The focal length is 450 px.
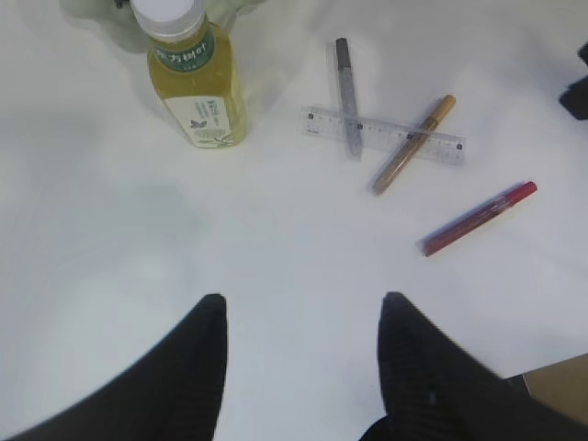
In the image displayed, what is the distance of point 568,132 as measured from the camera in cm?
46.7

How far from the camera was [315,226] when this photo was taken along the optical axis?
44.3 centimetres

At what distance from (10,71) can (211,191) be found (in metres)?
0.240

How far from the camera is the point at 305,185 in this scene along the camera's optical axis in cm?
45.0

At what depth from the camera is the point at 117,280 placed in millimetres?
429

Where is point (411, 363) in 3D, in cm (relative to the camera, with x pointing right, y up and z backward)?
(2.3, -3.2, -9.1)

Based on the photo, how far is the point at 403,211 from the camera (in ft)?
1.470

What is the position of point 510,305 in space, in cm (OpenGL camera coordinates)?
(20.6, -9.6, -43.6)

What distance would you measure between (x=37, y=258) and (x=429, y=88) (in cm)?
42.1

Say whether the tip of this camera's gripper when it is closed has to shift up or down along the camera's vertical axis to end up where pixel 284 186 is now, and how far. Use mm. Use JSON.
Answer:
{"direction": "up", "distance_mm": 51}

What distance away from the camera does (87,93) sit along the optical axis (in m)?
0.460

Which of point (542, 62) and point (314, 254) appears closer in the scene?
point (314, 254)

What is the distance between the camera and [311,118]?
462 millimetres

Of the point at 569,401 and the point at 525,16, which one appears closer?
the point at 569,401

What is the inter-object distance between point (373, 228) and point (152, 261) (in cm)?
21.6

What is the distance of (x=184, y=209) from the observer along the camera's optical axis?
44.3 cm

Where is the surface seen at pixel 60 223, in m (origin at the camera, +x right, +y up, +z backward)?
(-0.225, -0.018, -0.437)

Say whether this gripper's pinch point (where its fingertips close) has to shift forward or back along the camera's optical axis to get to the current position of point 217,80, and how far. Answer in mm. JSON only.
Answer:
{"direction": "forward", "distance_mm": 205}

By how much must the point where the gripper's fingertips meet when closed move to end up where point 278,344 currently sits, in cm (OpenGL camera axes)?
(-1.7, -9.9, -30.3)

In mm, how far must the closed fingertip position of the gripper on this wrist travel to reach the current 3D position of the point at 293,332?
317

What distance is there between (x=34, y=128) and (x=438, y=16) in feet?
1.415

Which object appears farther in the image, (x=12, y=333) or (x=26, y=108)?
(x=26, y=108)

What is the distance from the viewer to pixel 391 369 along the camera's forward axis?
104mm

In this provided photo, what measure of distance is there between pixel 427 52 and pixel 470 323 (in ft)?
0.912
